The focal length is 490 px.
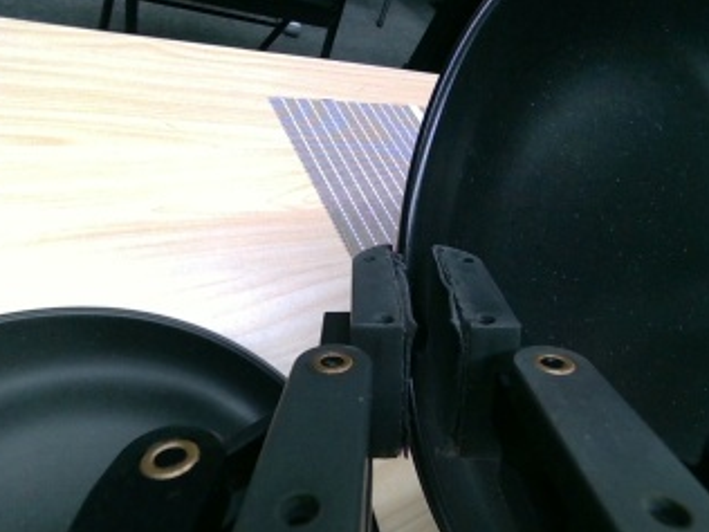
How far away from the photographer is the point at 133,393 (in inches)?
8.27

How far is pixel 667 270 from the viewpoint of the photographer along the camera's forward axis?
17.3cm

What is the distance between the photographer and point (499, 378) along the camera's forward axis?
76 mm

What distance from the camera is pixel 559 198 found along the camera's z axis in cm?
15.9

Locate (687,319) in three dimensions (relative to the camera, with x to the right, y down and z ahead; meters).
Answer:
(0.124, 0.020, 0.175)

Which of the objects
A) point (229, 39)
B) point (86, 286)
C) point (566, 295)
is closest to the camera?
point (566, 295)

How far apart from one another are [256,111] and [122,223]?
152mm

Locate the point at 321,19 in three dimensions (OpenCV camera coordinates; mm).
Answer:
(-72, -551, 1086)

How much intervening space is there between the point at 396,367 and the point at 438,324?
1.7cm

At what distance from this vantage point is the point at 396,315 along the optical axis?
0.08 meters

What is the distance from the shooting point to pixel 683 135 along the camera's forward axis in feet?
0.56

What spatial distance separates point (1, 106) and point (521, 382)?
333mm

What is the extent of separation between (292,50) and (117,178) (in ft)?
4.77

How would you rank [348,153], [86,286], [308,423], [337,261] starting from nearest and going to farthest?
[308,423], [86,286], [337,261], [348,153]

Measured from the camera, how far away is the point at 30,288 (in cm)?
23.4

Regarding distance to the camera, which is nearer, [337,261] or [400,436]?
[400,436]

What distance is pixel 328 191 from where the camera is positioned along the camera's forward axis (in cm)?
35.7

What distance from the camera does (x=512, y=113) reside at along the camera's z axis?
14.2cm

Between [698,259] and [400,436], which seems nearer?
[400,436]

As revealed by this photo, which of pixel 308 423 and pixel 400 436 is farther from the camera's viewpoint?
pixel 400 436

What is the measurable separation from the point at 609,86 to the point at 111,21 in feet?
4.70

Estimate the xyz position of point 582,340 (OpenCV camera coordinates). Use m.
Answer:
(0.078, 0.025, 0.164)

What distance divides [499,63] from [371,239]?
0.724 ft
